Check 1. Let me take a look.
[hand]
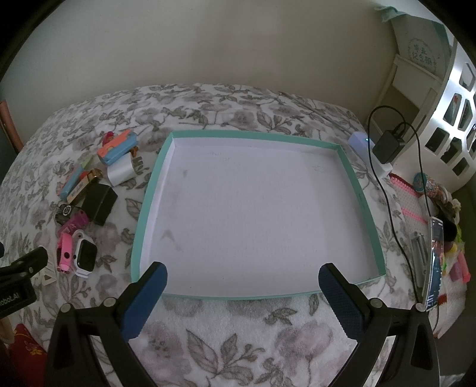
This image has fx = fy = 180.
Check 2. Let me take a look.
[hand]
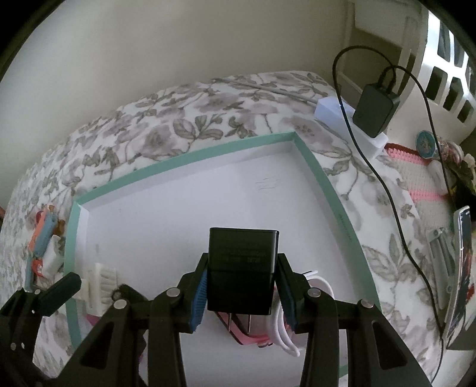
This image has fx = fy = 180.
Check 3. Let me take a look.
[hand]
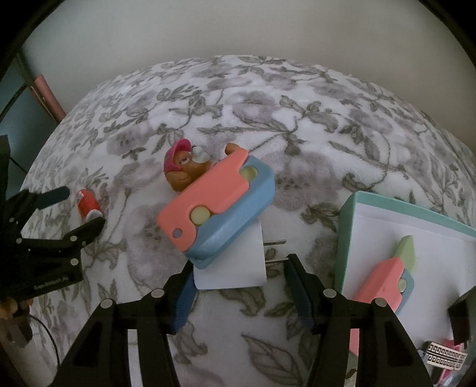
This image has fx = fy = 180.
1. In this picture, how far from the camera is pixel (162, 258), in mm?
131
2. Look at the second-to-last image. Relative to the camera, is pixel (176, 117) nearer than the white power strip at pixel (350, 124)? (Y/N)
N
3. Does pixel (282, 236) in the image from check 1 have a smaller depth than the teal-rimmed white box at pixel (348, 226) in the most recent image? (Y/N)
N
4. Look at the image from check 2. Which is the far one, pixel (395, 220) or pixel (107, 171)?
pixel (107, 171)
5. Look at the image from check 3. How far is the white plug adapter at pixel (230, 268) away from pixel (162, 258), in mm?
64
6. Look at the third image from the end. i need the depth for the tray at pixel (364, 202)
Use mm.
223
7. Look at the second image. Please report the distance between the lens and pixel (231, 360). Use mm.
112
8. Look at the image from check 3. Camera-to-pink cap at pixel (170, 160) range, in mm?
129
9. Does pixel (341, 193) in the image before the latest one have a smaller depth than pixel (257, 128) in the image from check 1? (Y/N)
Y
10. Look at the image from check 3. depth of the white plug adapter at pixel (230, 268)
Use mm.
100
